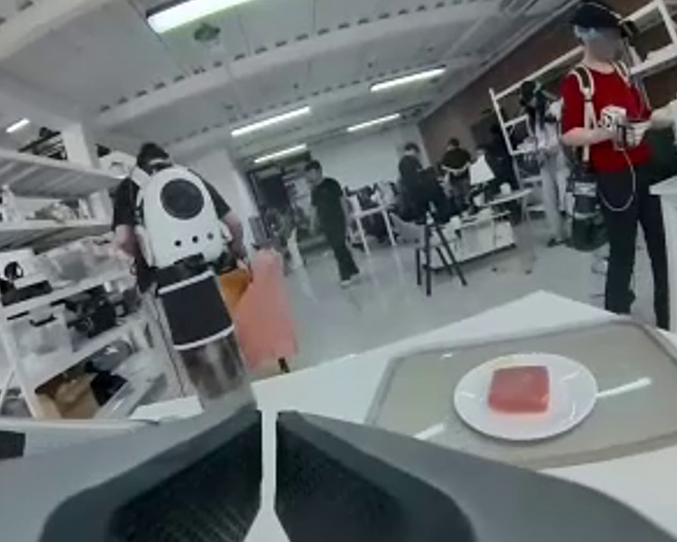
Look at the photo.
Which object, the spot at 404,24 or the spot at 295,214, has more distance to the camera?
the spot at 295,214

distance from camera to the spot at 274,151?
4.56 m

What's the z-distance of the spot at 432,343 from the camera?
0.57 m

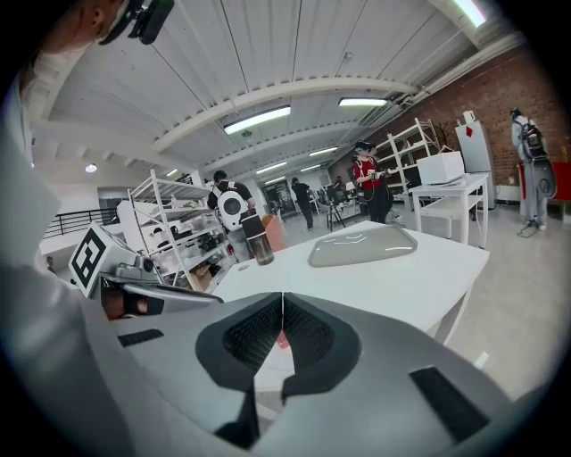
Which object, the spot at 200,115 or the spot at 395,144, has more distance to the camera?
the spot at 395,144

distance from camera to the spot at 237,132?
2.60 m

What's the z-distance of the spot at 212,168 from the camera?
3.54 m

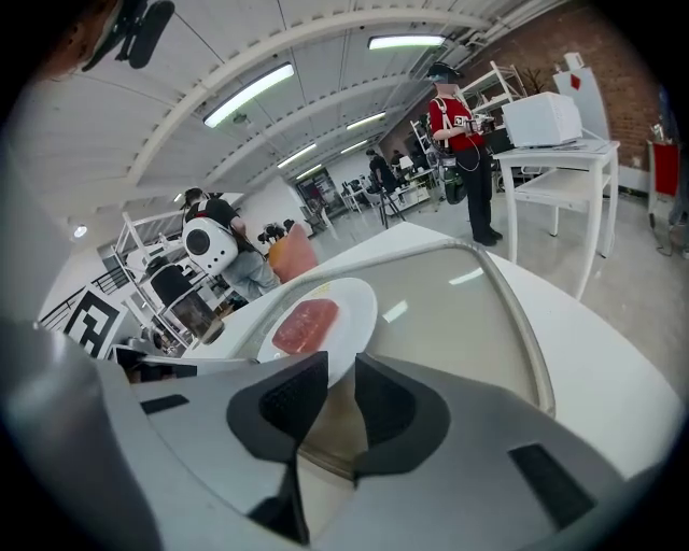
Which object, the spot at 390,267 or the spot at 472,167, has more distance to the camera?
the spot at 472,167

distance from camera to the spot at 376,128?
4.25 m

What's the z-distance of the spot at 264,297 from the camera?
0.42 m

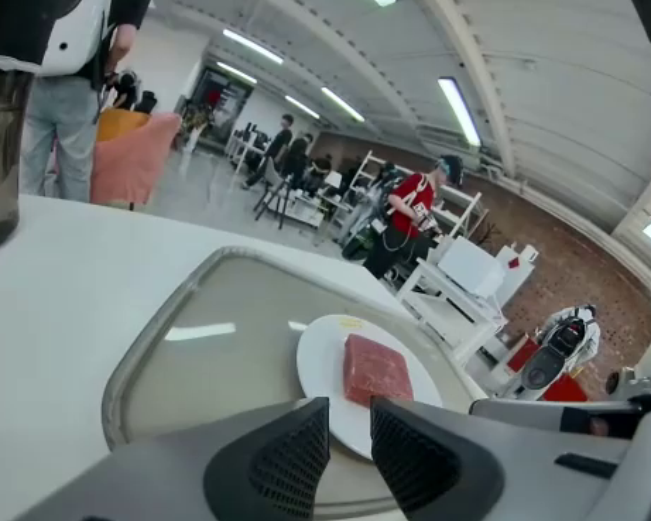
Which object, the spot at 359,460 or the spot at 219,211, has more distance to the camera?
the spot at 219,211

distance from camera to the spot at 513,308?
2.43 m

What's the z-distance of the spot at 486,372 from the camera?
2.09 m

